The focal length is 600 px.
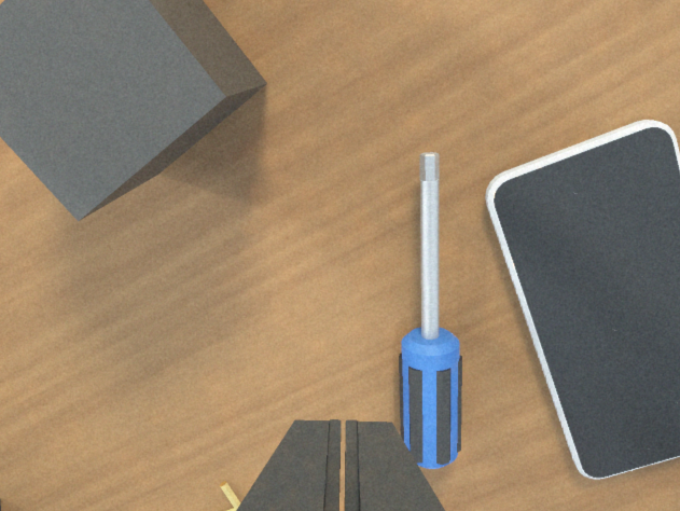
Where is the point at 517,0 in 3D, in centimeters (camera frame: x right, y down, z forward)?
(6.6, -9.4, 22.2)

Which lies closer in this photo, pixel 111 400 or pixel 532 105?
pixel 532 105

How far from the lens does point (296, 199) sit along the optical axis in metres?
0.250

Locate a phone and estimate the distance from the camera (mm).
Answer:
(604,289), 248 mm

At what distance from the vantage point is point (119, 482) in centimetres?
30.1

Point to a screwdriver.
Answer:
(430, 351)

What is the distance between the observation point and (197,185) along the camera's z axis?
250 millimetres

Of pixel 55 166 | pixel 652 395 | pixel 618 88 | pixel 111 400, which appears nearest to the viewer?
pixel 55 166

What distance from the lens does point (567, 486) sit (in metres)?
0.289

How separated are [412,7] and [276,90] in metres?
0.060

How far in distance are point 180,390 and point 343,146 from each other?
0.451 feet

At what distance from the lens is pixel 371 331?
0.268 metres

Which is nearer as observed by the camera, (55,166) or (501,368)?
(55,166)

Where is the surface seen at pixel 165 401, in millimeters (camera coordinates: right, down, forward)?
(-82, 69, 284)

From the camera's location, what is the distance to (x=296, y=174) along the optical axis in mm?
247

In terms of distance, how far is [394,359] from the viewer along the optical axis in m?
0.272

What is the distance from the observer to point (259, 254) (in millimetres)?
259

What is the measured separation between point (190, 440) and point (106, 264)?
0.094 meters

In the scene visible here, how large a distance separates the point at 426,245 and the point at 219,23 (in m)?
0.116

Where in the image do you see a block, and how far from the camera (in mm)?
(111, 87), 167 mm
